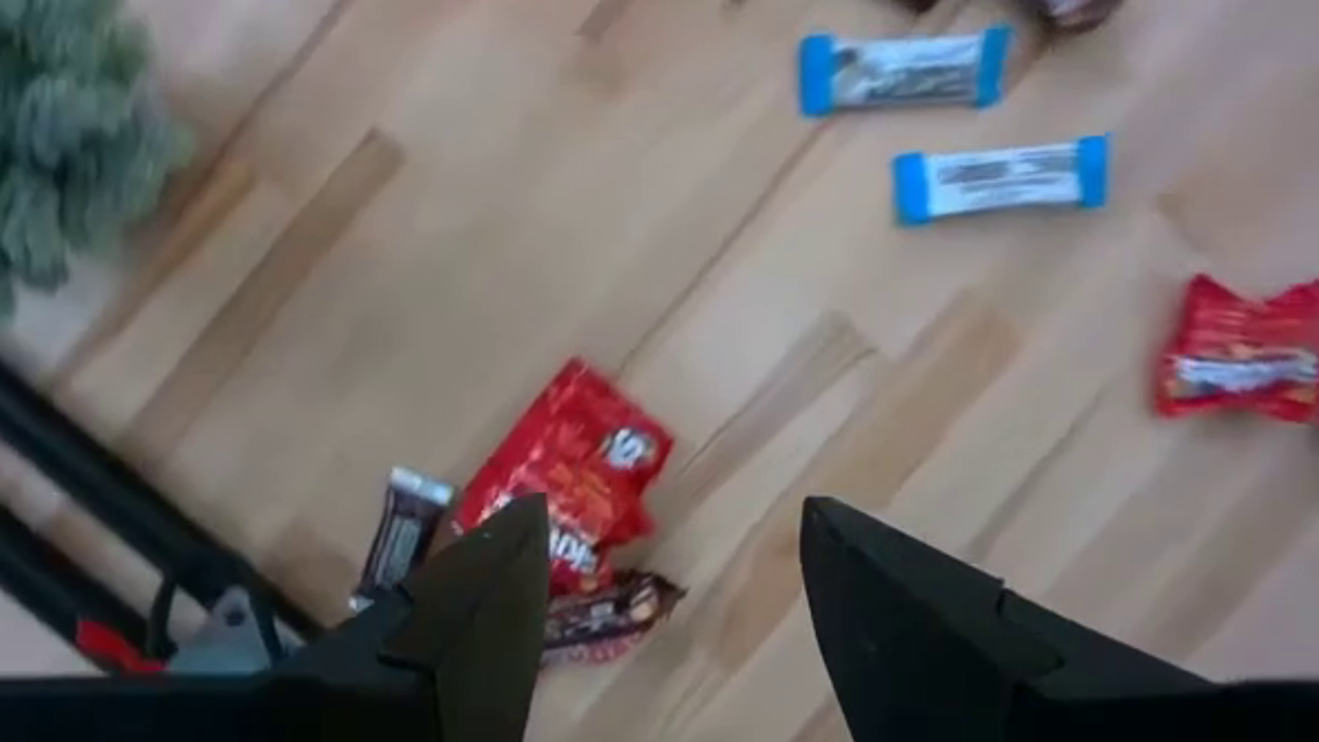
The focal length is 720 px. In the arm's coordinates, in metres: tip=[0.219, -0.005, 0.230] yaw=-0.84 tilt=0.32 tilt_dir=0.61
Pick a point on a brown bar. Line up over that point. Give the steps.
Brown bar: pixel (611, 611)
Where the gripper would land: (617, 428)
Error right in the image ≈ -0.004 m
Error up in the image ≈ -0.084 m
Image right, in the arm's axes = (cos(yaw), sin(yaw)) = (cos(-0.84), sin(-0.84)) = (0.667, -0.745)
Image up, in the arm's axes = (-sin(yaw), cos(yaw)) = (0.745, 0.667)
Move = error right * image right + error up * image up = -0.004 * (0.667, -0.745) + (-0.084) * (0.745, 0.667) = (-0.065, -0.053) m
Target = tip + move = (0.219, -0.005) + (-0.065, -0.053) = (0.154, -0.058) m
Length of the move = sqrt((-0.065)^2 + (-0.053)^2) = 0.084 m
Lined up to begin with (within 0.02 m)? 0.084 >= 0.02, so no
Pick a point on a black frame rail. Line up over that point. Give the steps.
Black frame rail: pixel (5, 535)
Where the gripper would land: (617, 428)
Error right in the image ≈ -0.288 m
Error up in the image ≈ -0.050 m
Image right, in the arm's axes = (cos(yaw), sin(yaw)) = (cos(-0.84), sin(-0.84)) = (0.667, -0.745)
Image up, in the arm's axes = (-sin(yaw), cos(yaw)) = (0.745, 0.667)
Move = error right * image right + error up * image up = -0.288 * (0.667, -0.745) + (-0.050) * (0.745, 0.667) = (-0.229, 0.181) m
Target = tip + move = (0.219, -0.005) + (-0.229, 0.181) = (-0.010, 0.176) m
Length of the move = sqrt((-0.229)^2 + 0.181^2) = 0.292 m
Lined up to begin with (within 0.02 m)? 0.292 >= 0.02, so no
